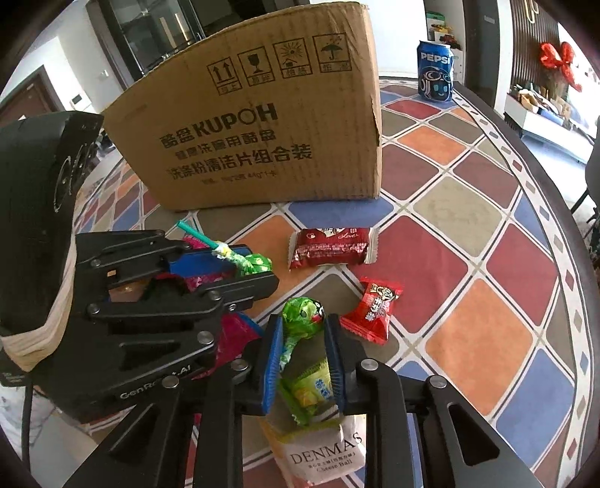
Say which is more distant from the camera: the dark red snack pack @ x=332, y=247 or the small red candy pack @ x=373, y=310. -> The more distant is the dark red snack pack.
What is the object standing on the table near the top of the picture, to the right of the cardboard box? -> A blue drink can
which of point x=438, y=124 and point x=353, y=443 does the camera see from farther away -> Point x=438, y=124 is farther.
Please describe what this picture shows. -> Black robotic grippers are positioned over a round table with a colourful tile pattern, on which wrapped sweets, a cardboard box and a blue can are placed.
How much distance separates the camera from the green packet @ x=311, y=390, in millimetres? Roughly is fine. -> 103 mm or so.
